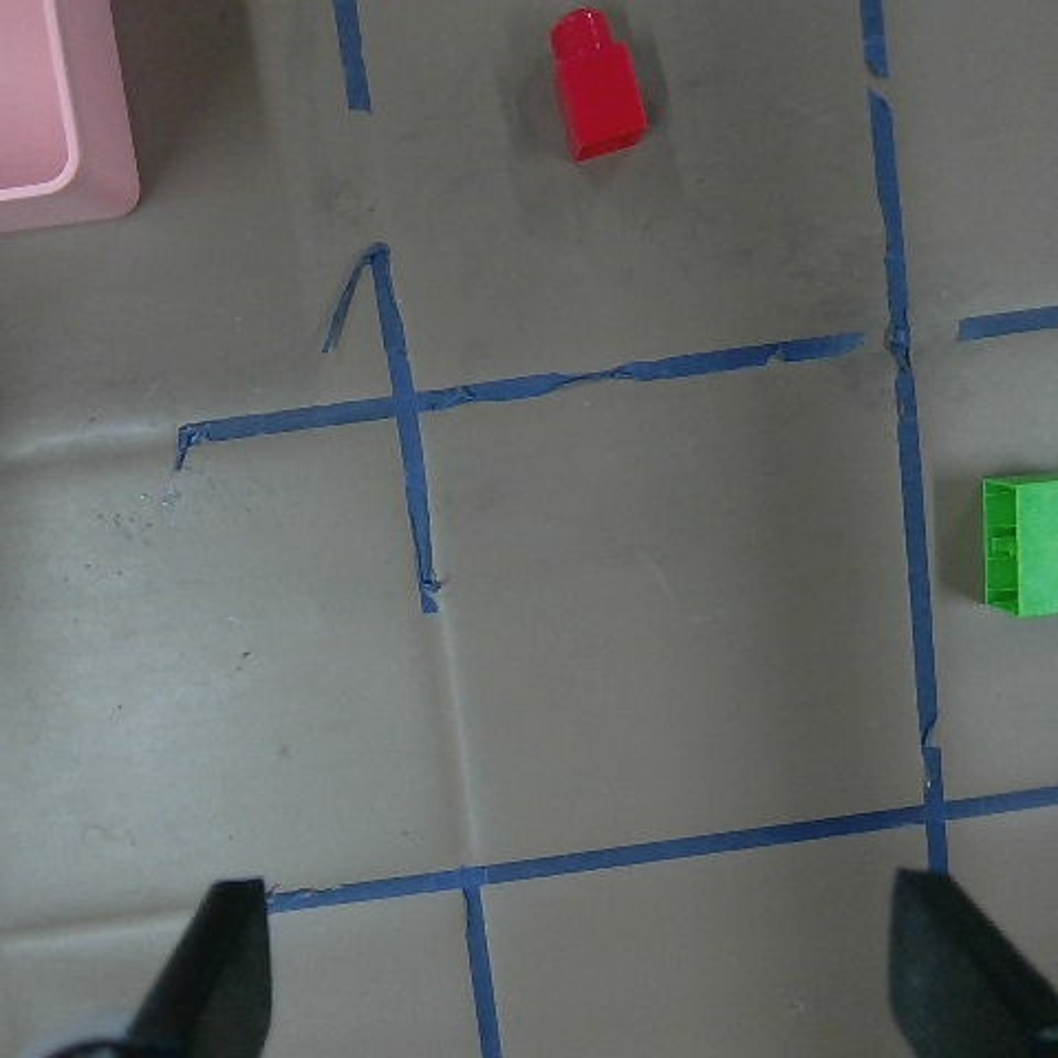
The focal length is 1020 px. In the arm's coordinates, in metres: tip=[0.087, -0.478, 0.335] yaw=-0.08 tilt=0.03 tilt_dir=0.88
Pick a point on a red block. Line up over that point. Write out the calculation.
Red block: at (598, 89)
Going straight down, the gripper lands at: (515, 597)
Offset right in the picture: about 0.038 m
Offset up in the picture: about 0.227 m
Picture right, in the arm's axes = (cos(yaw), sin(yaw)) = (cos(-0.08), sin(-0.08)) = (0.997, -0.080)
Picture up, in the arm's axes = (-sin(yaw), cos(yaw)) = (0.080, 0.997)
Move = offset right * picture right + offset up * picture up = 0.038 * (0.997, -0.080) + 0.227 * (0.080, 0.997) = (0.056, 0.223) m
Target = tip + move = (0.087, -0.478) + (0.056, 0.223) = (0.143, -0.255) m
Length of the move = sqrt(0.056^2 + 0.223^2) = 0.230 m
Lined up before moving (within 0.02 m)? 0.230 >= 0.02, so no
